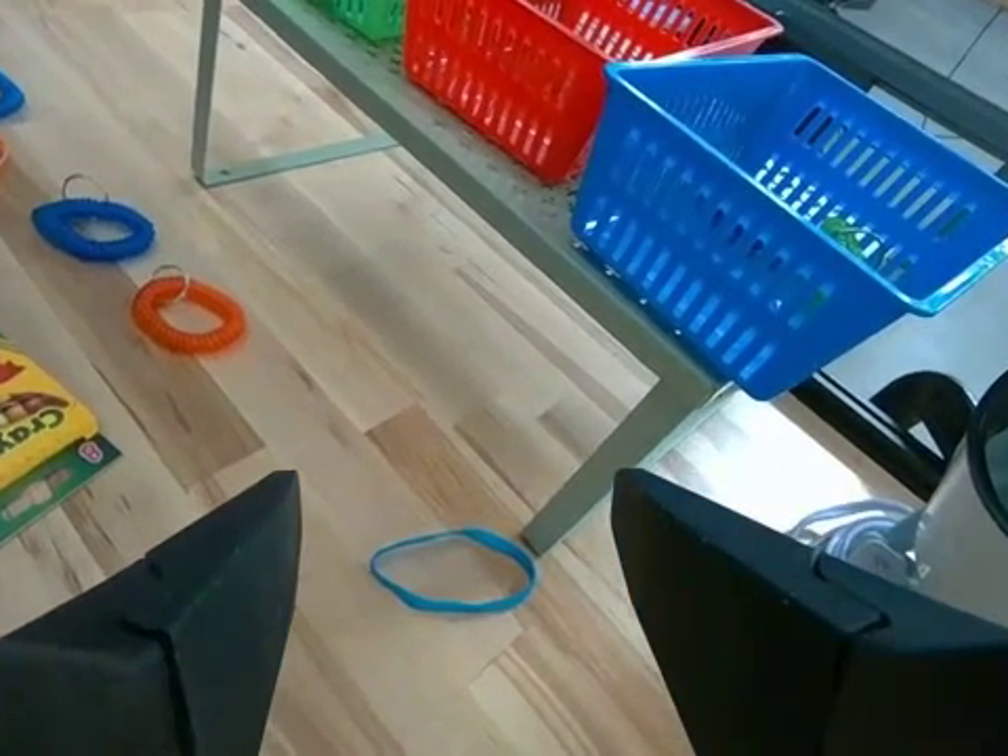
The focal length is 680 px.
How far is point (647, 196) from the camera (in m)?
0.213
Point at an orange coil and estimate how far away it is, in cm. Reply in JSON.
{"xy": [162, 292], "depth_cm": 35.9}
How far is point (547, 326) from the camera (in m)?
0.439
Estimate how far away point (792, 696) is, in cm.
6.5
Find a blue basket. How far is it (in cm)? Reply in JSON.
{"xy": [786, 221], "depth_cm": 18.1}
